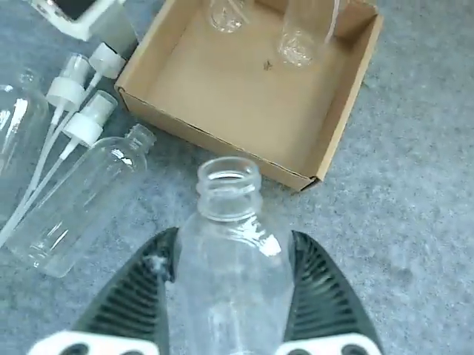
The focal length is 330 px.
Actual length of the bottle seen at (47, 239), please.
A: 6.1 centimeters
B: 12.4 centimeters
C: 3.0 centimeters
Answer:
B
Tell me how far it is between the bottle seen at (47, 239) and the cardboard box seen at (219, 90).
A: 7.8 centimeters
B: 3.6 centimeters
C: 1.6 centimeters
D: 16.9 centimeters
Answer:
D
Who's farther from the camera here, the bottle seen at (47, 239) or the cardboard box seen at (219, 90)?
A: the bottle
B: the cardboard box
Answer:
B
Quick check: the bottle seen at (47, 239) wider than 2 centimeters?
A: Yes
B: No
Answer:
A
